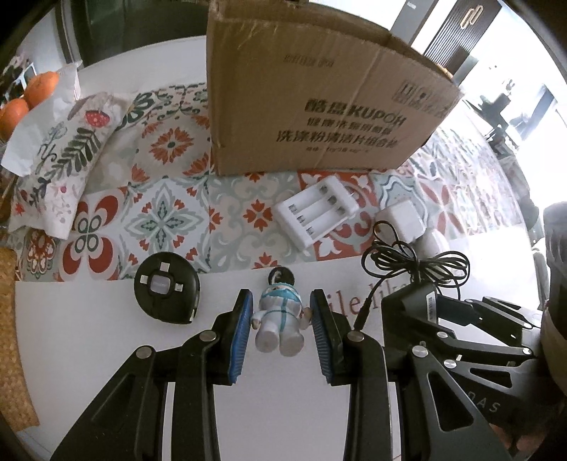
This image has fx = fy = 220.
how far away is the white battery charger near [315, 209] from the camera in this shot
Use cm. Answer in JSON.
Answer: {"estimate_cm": 20.5}
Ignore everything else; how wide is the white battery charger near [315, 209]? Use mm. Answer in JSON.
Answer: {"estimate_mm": 48}
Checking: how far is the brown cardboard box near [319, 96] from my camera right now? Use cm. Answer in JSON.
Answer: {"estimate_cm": 12.5}
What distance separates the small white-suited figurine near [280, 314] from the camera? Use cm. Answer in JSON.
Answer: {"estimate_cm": 10.3}
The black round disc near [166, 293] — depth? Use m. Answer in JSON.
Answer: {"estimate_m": 0.139}
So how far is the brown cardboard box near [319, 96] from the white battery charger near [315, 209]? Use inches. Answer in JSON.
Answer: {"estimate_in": 4.2}
